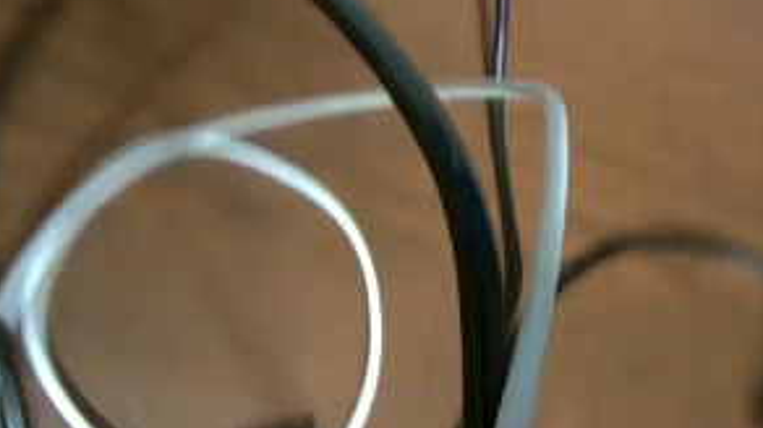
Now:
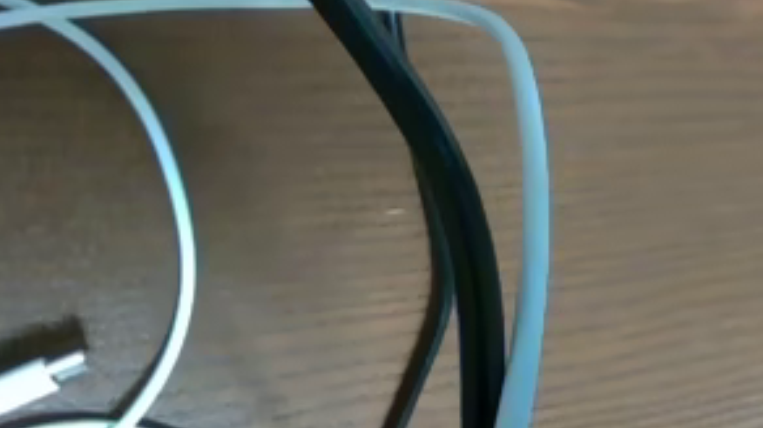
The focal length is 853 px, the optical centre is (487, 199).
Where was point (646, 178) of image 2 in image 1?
[722, 422]
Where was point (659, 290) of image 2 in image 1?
out of view
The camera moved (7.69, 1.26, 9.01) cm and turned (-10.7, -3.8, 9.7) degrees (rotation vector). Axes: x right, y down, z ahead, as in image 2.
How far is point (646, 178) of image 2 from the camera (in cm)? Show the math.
Same point in image 1: (722, 422)
Lens distortion: small
Corrected for the turn = (722, 422) rotated by (10.7, 3.8, -9.7) degrees = (798, 215)
Shift in x = 798 - 646 = 152 px
Pixels from centre = 798 - 487 = 311 px
Depth = (focal length * move right - pixels from centre * move ahead) / shift = (853 * 7.69 - 311 * 9.01) / 152 = (6559.57 - 2802.11) / 152 = 3757.46 / 152 = 24.7 cm
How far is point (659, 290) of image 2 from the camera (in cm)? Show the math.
Same point in image 1: out of view, so can't triangulate
Depth by eye: about 24.7 cm
